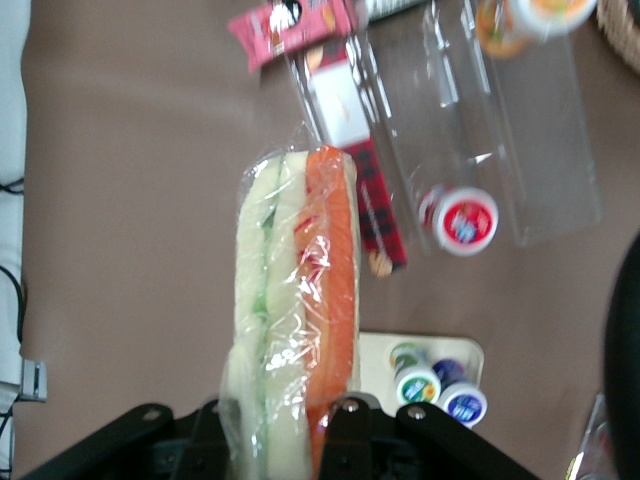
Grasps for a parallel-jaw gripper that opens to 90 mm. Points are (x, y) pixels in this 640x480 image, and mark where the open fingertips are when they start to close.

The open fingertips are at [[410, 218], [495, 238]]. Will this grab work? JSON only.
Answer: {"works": true}

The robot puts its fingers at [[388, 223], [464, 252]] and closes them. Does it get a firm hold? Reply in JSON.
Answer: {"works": false, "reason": "slips"}

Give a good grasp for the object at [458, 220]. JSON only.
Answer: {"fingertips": [[435, 251], [479, 180]]}

